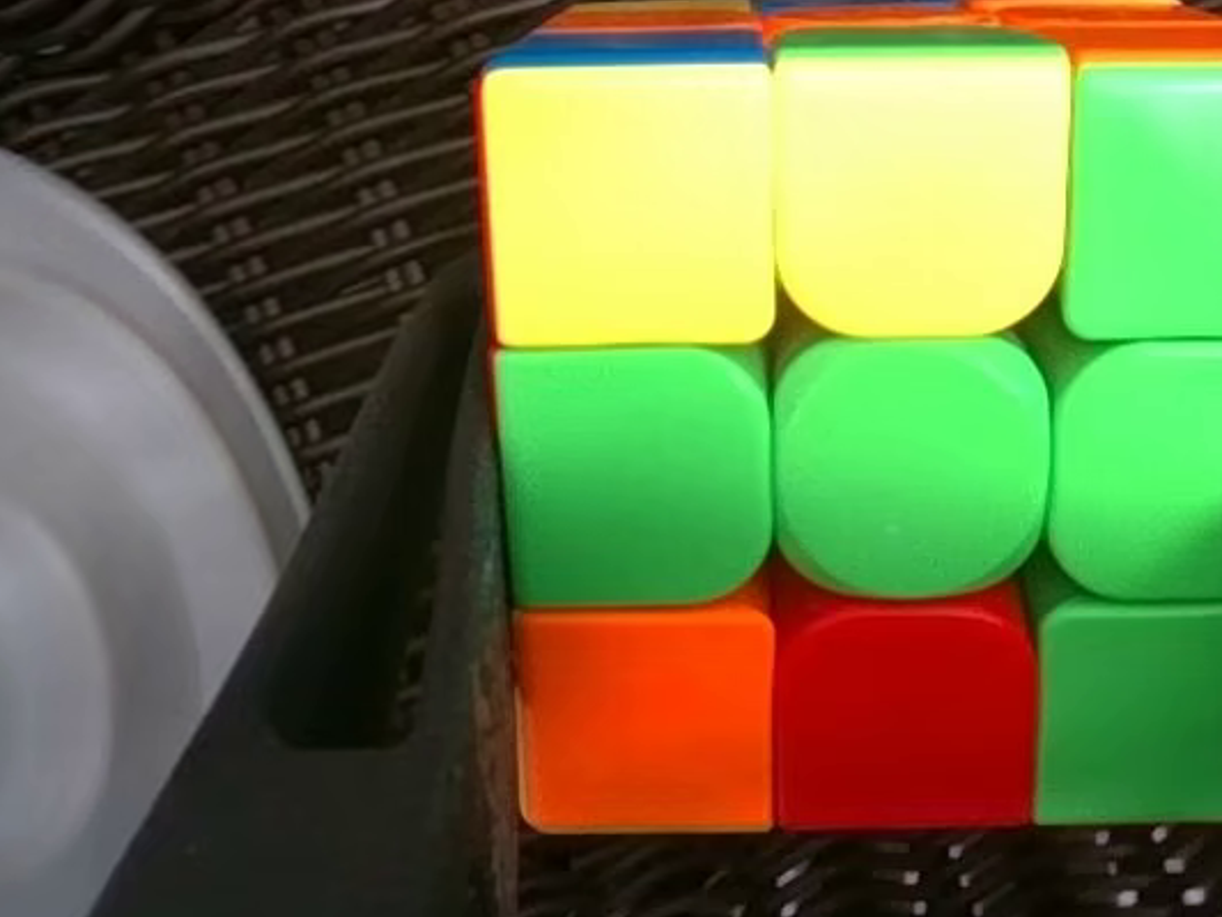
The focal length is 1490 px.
Query: To pick up the puzzle cube, how wide is it across (inches)?
Result: 0.8 inches
Query: Find the distance between the puzzle cube and the camera.
A) 4.2 inches
B) 2.0 inches
Result: A
